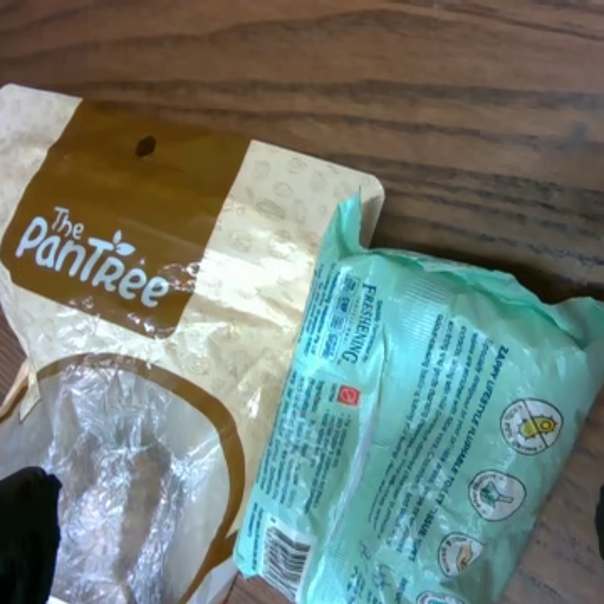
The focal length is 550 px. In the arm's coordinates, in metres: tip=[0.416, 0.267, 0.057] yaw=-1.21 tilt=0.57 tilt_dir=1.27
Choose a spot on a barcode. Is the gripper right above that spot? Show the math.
Barcode: at (284, 551)
Spot straight below the gripper: (415, 432)
Gap right in the picture ≈ -0.039 m
Gap up in the picture ≈ -0.042 m
Picture right, in the arm's axes = (cos(yaw), sin(yaw)) = (cos(-1.21), sin(-1.21)) = (0.353, -0.936)
Picture up, in the arm's axes = (-sin(yaw), cos(yaw)) = (0.936, 0.353)
Move = gap right × picture right + gap up × picture up = -0.039 × (0.353, -0.936) + (-0.042) × (0.936, 0.353) = (-0.053, 0.022) m
Target = tip + move = (0.416, 0.267) + (-0.053, 0.022) = (0.363, 0.289) m
Distance to move = √((-0.053)² + 0.022²) = 0.057 m
Lined up (within 0.02 m)? 0.057 ≥ 0.02, so no
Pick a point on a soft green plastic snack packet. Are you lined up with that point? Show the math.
Soft green plastic snack packet: at (448, 374)
Spot straight below the gripper: (415, 432)
Gap right in the picture ≈ 0.009 m
Gap up in the picture ≈ 0.016 m
Picture right, in the arm's axes = (cos(yaw), sin(yaw)) = (cos(-1.21), sin(-1.21)) = (0.353, -0.936)
Picture up, in the arm's axes = (-sin(yaw), cos(yaw)) = (0.936, 0.353)
Move = gap right × picture right + gap up × picture up = 0.009 × (0.353, -0.936) + 0.016 × (0.936, 0.353) = (0.018, -0.003) m
Target = tip + move = (0.416, 0.267) + (0.018, -0.003) = (0.434, 0.264) m
Distance to move = √(0.018² + (-0.003)²) = 0.018 m
Lined up (within 0.02 m)? 0.018 < 0.02, so yes
